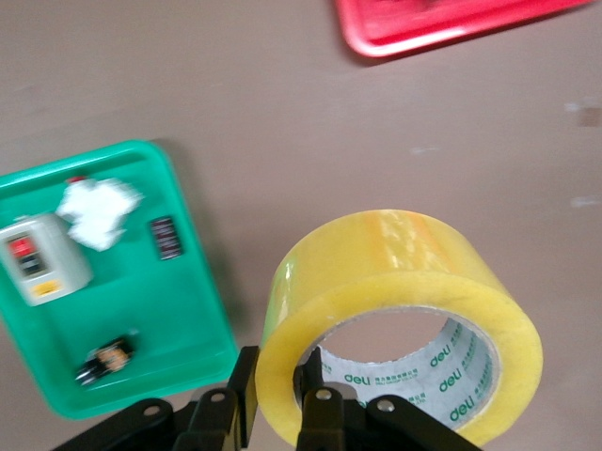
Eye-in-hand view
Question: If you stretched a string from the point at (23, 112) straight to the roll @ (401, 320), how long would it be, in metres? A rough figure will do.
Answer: Roughly 0.55m in a straight line.

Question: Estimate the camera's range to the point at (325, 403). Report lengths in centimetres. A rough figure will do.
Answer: That's 11cm.

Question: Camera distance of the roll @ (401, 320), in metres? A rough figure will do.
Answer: Close to 0.52m.

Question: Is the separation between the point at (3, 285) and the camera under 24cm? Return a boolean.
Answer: False

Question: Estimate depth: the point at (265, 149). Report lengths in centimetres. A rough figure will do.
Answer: Roughly 45cm from the viewpoint.

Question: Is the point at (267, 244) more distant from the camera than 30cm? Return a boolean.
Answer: True

